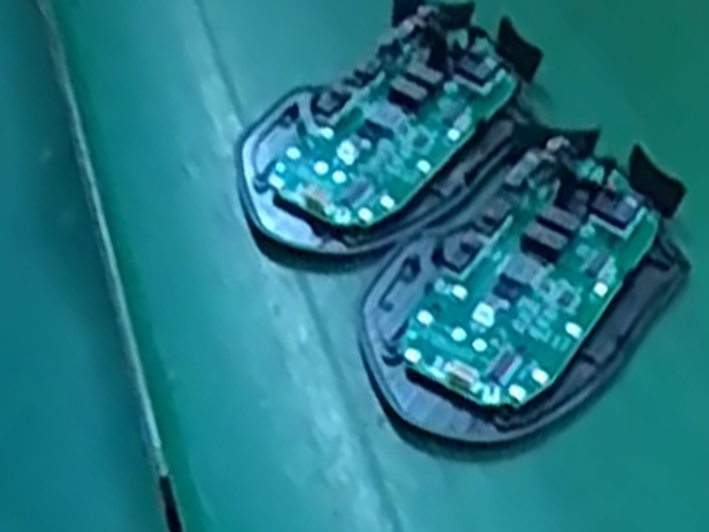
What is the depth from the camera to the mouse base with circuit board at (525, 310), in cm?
39.6
